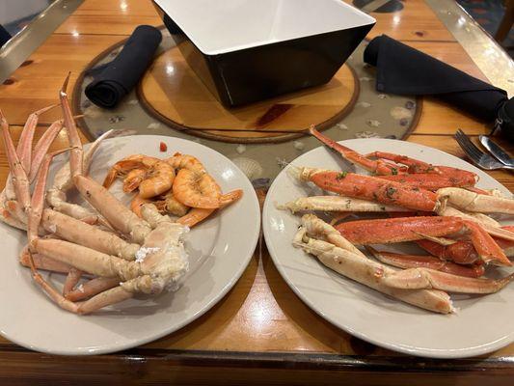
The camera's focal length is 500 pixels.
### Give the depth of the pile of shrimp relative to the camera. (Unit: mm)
543

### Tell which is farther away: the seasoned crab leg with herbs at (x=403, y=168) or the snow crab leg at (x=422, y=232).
seasoned crab leg with herbs

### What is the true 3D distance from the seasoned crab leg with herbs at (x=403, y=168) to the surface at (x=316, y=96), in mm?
207

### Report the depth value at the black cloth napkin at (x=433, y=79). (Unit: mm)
704

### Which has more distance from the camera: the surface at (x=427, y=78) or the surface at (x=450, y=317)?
surface at (x=427, y=78)

